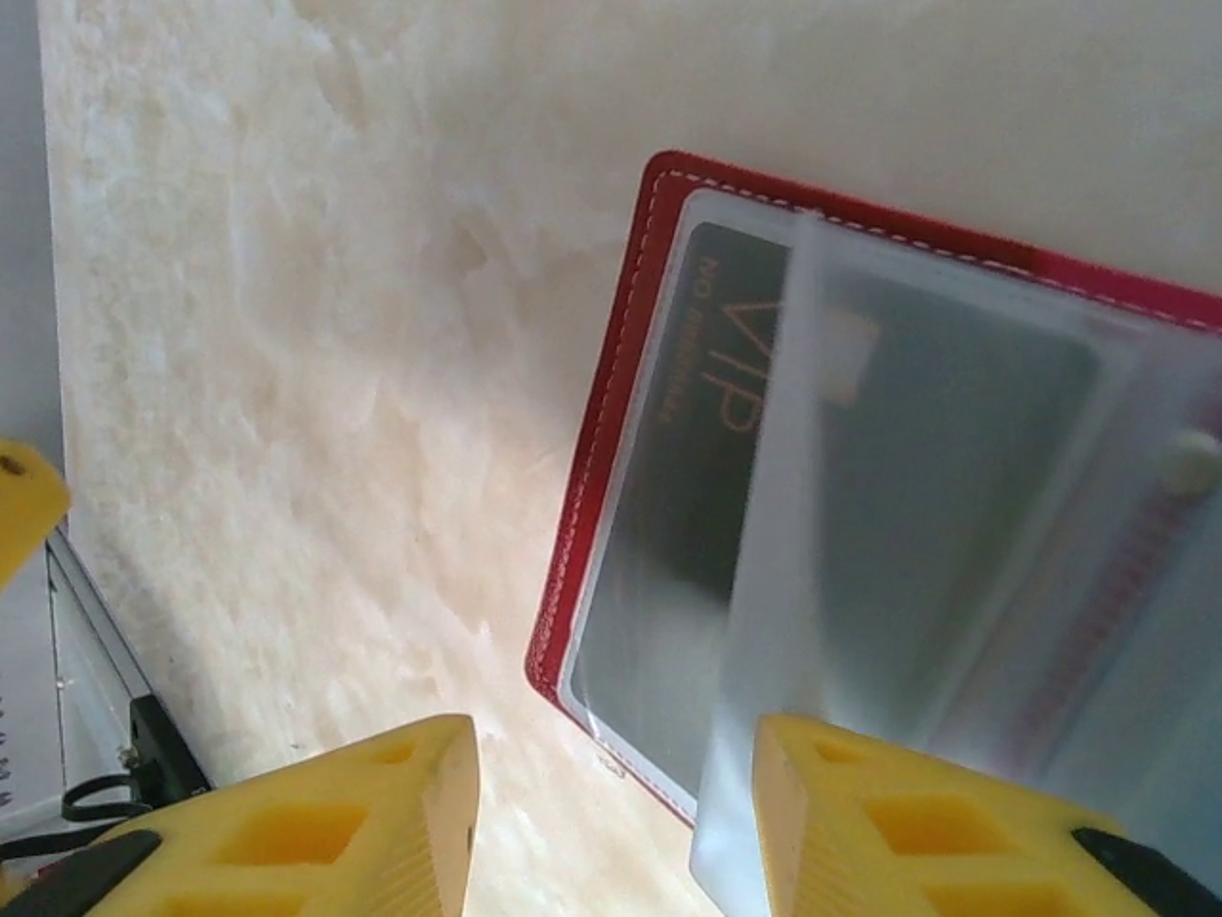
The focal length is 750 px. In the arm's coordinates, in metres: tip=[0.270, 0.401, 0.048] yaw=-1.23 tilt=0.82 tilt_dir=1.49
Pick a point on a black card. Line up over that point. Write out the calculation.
Black card: pixel (669, 478)
Going straight down, the gripper lands at: (746, 680)
Gap right in the image ≈ -0.017 m
Gap up in the image ≈ 0.028 m
Image right, in the arm's axes = (cos(yaw), sin(yaw)) = (cos(-1.23), sin(-1.23)) = (0.334, -0.942)
Image up, in the arm's axes = (-sin(yaw), cos(yaw)) = (0.942, 0.334)
Move = gap right × image right + gap up × image up = -0.017 × (0.334, -0.942) + 0.028 × (0.942, 0.334) = (0.021, 0.025) m
Goal = tip + move = (0.270, 0.401) + (0.021, 0.025) = (0.291, 0.426) m
Length of the move = √(0.021² + 0.025²) = 0.033 m
Lined up before moving (within 0.02 m)? 0.033 ≥ 0.02, so no
